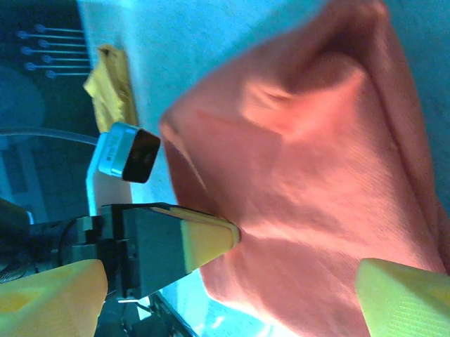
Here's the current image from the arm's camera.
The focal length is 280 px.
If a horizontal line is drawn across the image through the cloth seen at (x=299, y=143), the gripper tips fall below it.
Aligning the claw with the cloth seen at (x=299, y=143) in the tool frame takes 3.6 cm right and 2.2 cm up.
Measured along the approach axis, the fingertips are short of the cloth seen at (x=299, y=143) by 6.7 cm.
